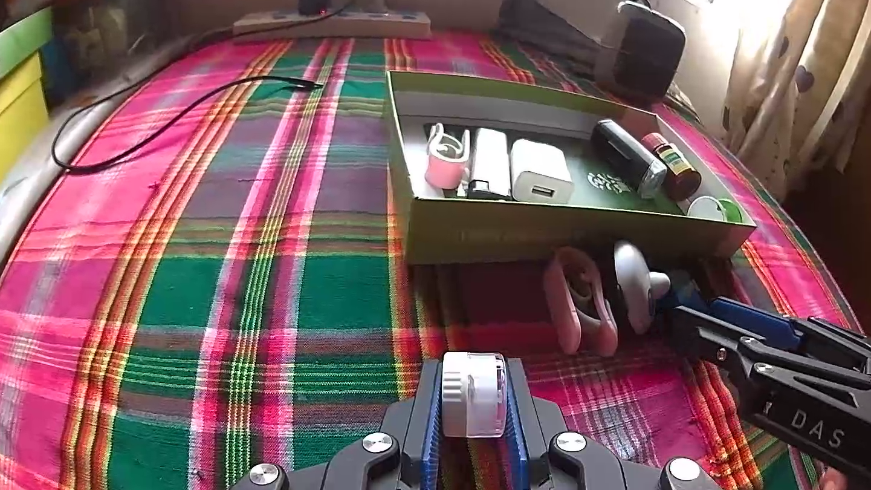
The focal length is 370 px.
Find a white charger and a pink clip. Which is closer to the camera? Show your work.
White charger: pixel (538, 167), depth ≈ 19.3 cm
Pink clip: pixel (572, 276), depth ≈ 15.6 cm
Depths: 15.6 < 19.3
Closer to the camera: pink clip
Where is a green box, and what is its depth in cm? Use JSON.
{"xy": [440, 227], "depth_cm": 14.3}
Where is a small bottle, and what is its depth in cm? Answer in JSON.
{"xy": [682, 178], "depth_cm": 23.9}
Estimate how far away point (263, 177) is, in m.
0.177
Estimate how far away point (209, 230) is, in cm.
14.6
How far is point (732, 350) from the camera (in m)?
0.113
